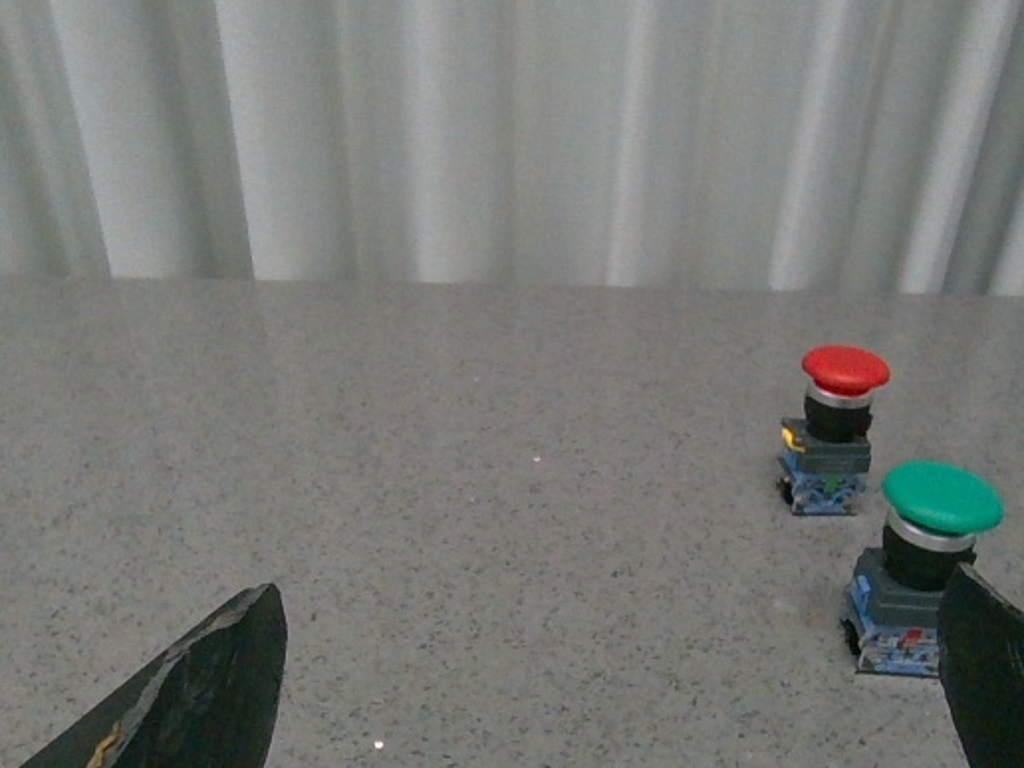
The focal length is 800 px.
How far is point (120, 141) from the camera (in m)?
0.636
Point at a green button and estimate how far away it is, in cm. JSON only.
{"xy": [937, 495], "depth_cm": 26.4}
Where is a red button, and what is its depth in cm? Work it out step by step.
Pixel: (846, 370)
Edge pixels: (804, 371), (888, 371)
Size in the image = 888 − 804 = 84 px
Real size ≈ 3.6 cm
Depth = focal length × real size ÷ size in the image = 800 × 3.6 ÷ 84 = 34.3 cm
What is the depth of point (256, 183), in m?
0.640
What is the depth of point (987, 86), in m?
0.587
